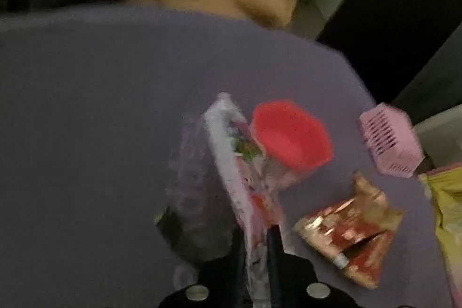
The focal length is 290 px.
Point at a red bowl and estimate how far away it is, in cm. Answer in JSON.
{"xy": [294, 140], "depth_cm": 24.6}
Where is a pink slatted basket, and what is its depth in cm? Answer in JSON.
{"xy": [391, 140], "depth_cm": 28.5}
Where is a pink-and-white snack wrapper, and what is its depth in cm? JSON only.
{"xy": [236, 168], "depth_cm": 12.7}
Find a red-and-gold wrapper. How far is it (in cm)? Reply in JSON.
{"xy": [350, 234], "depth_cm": 19.9}
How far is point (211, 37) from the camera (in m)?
0.321
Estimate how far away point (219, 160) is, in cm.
13.0
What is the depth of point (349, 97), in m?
0.368
